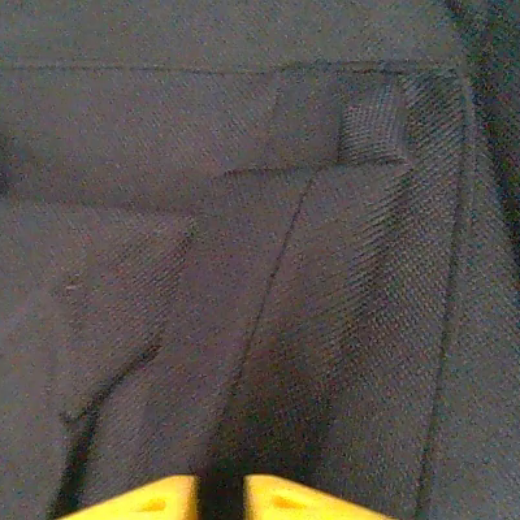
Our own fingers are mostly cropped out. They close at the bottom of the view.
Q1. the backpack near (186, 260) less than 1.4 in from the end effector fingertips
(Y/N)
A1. N

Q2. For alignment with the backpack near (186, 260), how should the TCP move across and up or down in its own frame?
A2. left 0.3 in, up 1.4 in

